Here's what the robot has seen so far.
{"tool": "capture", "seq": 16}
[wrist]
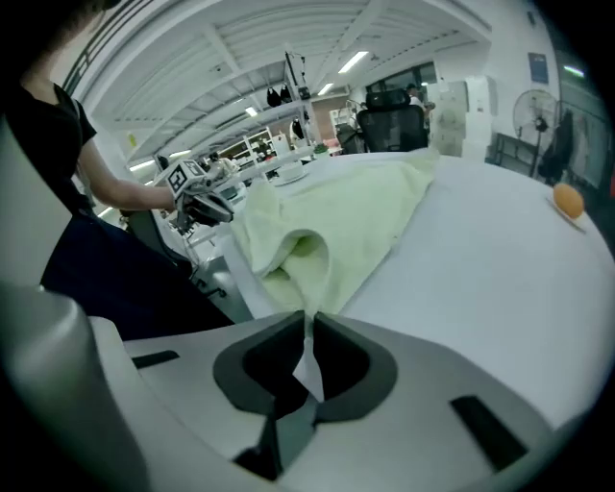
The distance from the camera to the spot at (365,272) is 5.7 inches.
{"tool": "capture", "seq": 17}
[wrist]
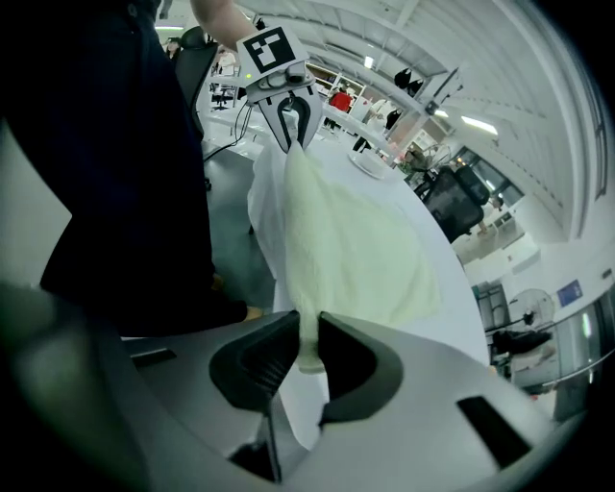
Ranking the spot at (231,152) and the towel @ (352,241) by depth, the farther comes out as the spot at (231,152).
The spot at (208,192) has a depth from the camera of 40.4 inches.
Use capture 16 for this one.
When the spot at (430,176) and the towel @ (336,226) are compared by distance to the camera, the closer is the towel @ (336,226).
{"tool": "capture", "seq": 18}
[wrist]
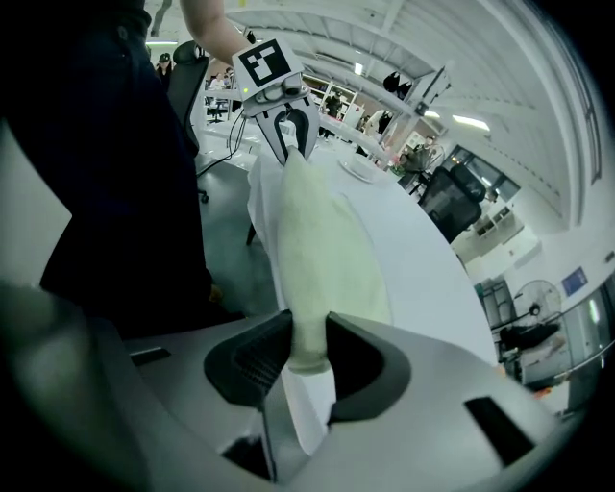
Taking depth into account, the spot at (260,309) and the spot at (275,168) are 30.6 inches apart.
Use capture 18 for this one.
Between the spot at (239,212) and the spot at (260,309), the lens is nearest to the spot at (260,309).
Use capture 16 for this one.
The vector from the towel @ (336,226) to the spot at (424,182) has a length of 8.8 inches.
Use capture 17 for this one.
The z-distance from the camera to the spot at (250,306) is 30.6 inches.
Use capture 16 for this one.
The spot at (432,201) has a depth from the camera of 8.0 inches.
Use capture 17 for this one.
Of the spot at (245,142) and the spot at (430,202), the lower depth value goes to the spot at (430,202).
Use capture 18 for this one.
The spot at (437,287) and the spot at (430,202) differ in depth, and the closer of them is the spot at (437,287).
